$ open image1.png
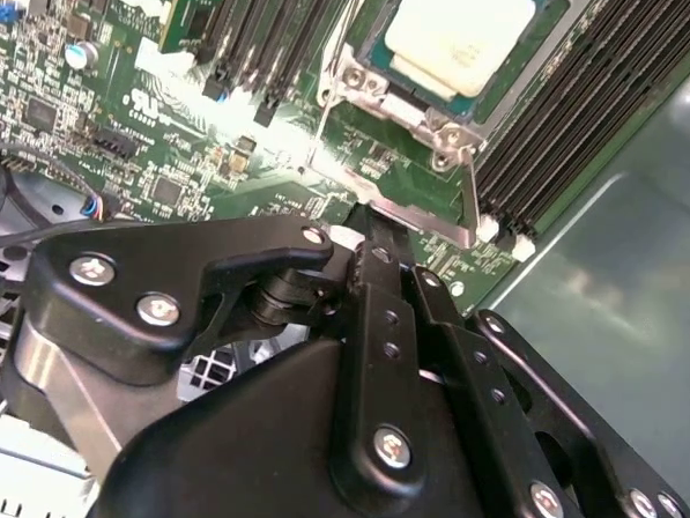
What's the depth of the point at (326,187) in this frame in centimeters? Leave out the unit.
21
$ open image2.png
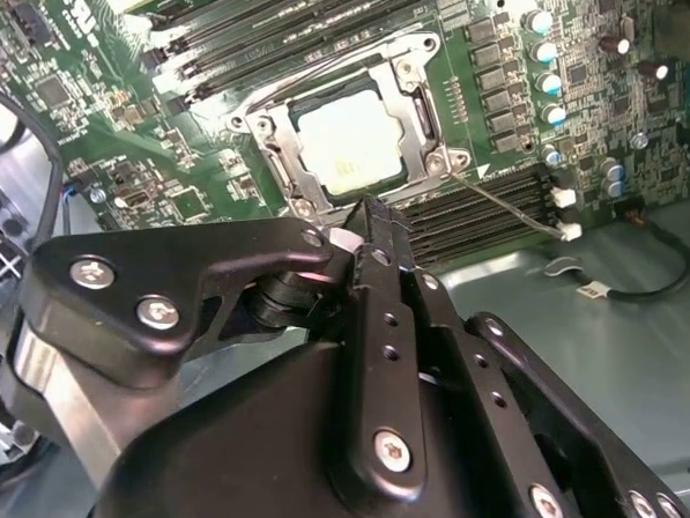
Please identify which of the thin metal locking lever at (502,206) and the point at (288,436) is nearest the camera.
point at (288,436)
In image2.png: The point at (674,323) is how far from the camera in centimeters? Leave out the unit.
18
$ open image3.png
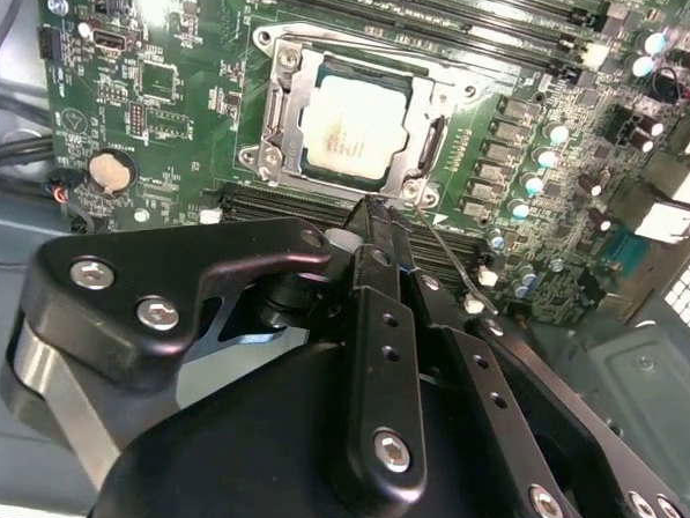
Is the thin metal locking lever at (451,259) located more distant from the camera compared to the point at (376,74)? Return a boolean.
True
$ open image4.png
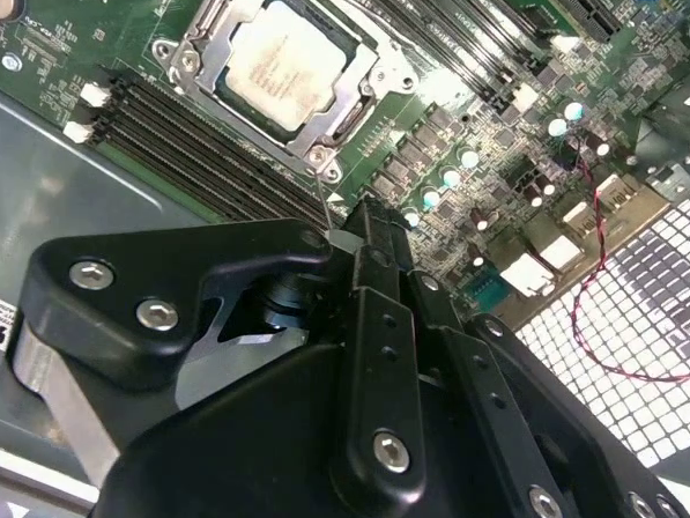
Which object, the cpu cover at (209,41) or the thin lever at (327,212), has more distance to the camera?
thin lever
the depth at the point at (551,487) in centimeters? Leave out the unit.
7
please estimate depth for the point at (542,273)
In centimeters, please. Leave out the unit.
22
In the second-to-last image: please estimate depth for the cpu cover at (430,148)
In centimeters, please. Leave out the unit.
22
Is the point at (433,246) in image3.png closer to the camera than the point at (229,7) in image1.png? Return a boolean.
False
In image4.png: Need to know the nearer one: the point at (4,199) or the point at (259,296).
point at (259,296)
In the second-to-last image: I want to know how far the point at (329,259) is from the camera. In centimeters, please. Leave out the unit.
11
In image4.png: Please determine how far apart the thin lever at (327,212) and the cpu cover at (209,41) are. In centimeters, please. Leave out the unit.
9
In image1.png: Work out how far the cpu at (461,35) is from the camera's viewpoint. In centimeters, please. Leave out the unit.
16
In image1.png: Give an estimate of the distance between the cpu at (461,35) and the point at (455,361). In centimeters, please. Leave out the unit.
13
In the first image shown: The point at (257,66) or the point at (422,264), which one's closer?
point at (257,66)
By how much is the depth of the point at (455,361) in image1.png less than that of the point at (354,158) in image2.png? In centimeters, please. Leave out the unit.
12
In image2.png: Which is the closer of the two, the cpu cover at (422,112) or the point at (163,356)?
point at (163,356)
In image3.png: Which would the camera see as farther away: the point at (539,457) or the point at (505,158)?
point at (505,158)
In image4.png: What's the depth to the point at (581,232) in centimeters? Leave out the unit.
23
